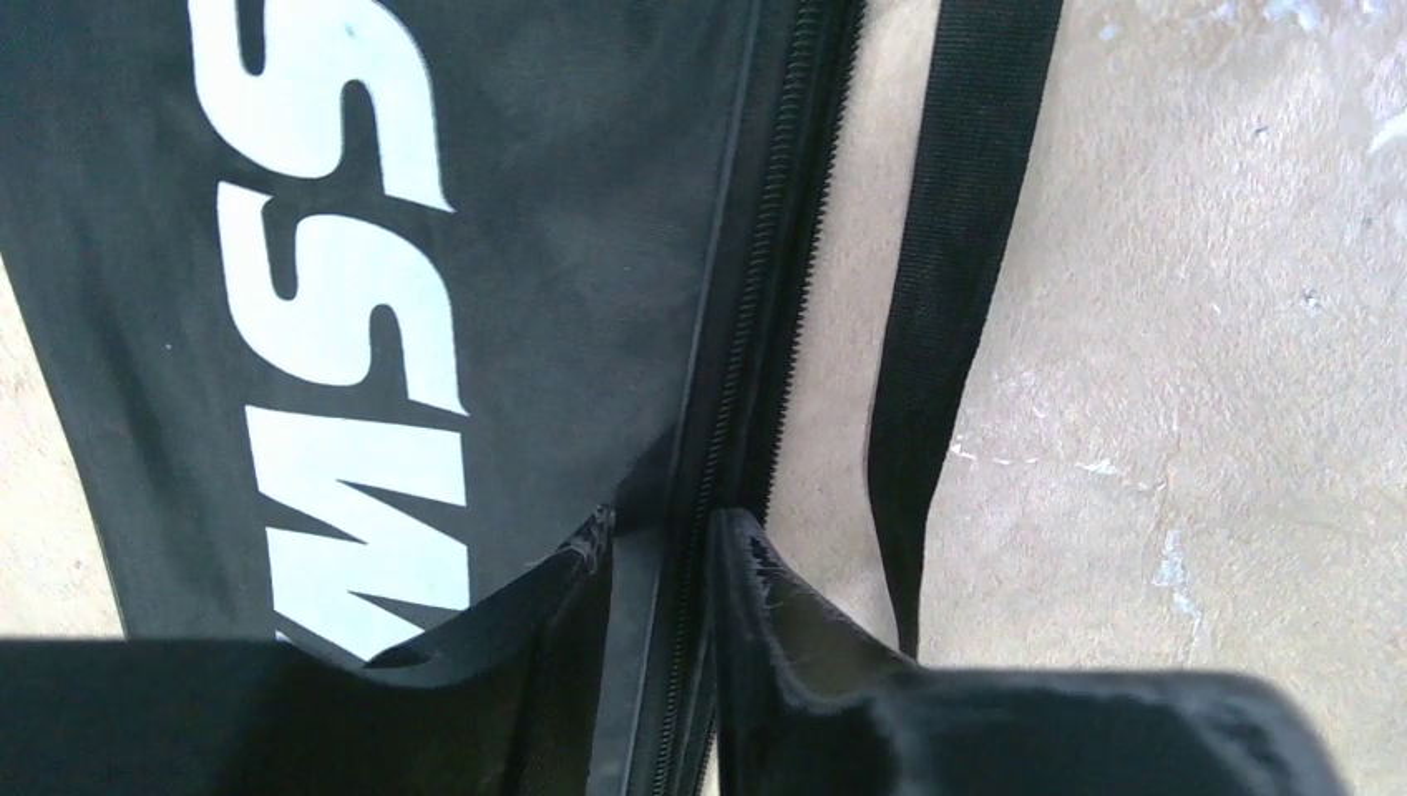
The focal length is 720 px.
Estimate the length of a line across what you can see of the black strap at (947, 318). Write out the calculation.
Real span ≈ 1.8 cm
Edges: (891, 307), (981, 326)
Apparent span = √((981 − 891)² + (326 − 307)²) = 92 px
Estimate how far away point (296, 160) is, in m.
0.139
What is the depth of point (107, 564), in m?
0.174
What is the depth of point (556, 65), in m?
0.129
